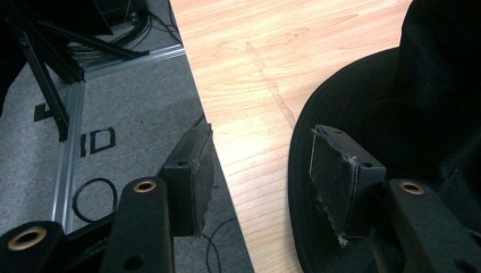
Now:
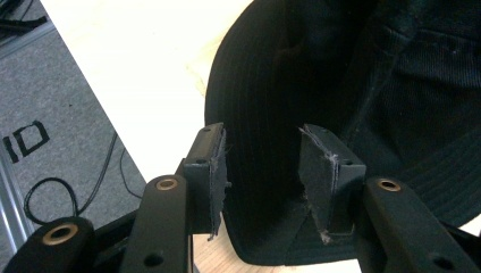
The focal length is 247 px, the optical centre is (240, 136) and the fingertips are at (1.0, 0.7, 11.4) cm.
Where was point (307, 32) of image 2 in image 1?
[417, 82]
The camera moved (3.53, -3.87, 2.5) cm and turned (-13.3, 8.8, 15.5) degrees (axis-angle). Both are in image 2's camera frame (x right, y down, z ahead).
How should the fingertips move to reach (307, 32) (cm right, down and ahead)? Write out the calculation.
Match in image 1: (417, 82)
Lens distortion: small
With the camera's turn undone = (417, 82) rotated by (13.3, -8.8, -15.5) degrees = (351, -16)
Shift in y = -16 - 32 = -48 px
Pixels from centre = -16 - 136 = -152 px
Depth = (focal length * move down - pixels from centre * move ahead) / shift = (247 * (-3.87) - (-152) * 2.5) / (-48) = (-955.89 - (-380)) / (-48) = -575.89 / (-48) = 12.0 cm
Right of the camera = (x - centre x) * depth / focal length = (307 - 240) * 12.0 / 247 = 3.3 cm
Down from the camera = (y - centre y) * depth / focal length = (32 - 136) * 12.0 / 247 = -5.1 cm
From the fingertips = (right, down, depth) - fingertips = (3.3, -5.1, 12.0) - (1.0, 0.7, 11.4) = (2.3, -5.8, 0.6) cm
Would closing now pinch that exact spot? no
